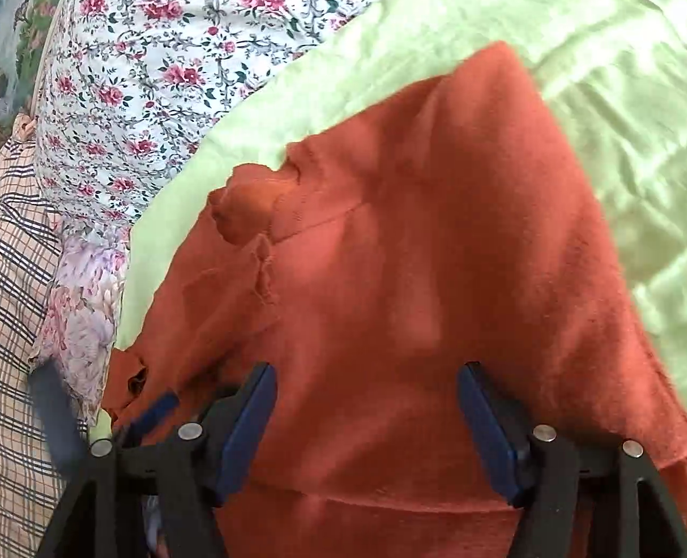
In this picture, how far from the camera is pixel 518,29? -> 14.1 centimetres
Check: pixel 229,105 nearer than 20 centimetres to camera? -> no
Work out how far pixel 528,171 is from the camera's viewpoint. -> 10.1 centimetres
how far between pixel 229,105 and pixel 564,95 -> 38.7 centimetres
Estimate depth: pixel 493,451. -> 7.3 centimetres
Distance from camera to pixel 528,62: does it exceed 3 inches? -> yes
